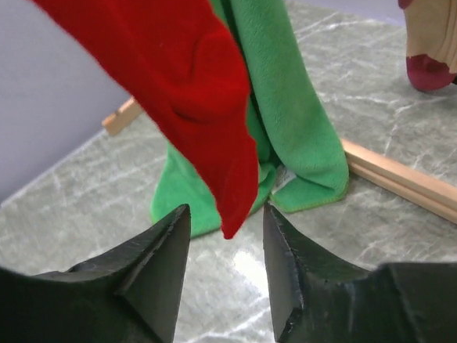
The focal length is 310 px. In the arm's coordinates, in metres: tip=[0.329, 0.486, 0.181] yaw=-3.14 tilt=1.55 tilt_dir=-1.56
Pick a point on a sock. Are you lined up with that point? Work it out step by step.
Sock: at (437, 13)
Spot straight below the gripper: (275, 307)
Error right in the picture ≈ 0.181 m
Error up in the picture ≈ 0.209 m
Picture right, in the arm's axes = (cos(yaw), sin(yaw)) = (cos(-3.14), sin(-3.14)) = (-1.000, -0.002)
Picture up, in the arm's axes = (-sin(yaw), cos(yaw)) = (0.002, -1.000)
Move = error right * picture right + error up * picture up = 0.181 * (-1.000, -0.002) + 0.209 * (0.002, -1.000) = (-0.181, -0.209) m
New position = tip + move = (0.329, 0.486) + (-0.181, -0.209) = (0.148, 0.277) m
Distance to move = sqrt((-0.181)^2 + (-0.209)^2) = 0.276 m
Lined up (within 0.02 m)? 0.276 >= 0.02, so no
